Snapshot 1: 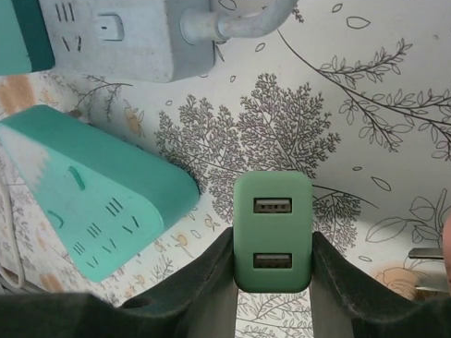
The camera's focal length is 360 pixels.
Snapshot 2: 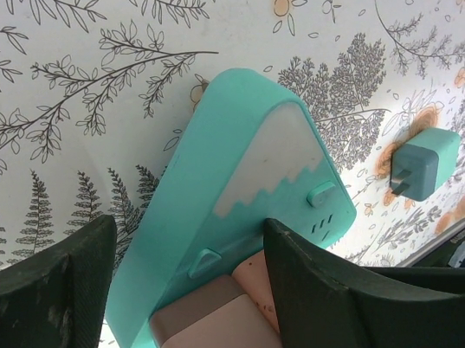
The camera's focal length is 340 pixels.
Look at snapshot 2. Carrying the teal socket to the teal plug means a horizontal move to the right in the frame.
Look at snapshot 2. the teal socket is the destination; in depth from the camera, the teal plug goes closer
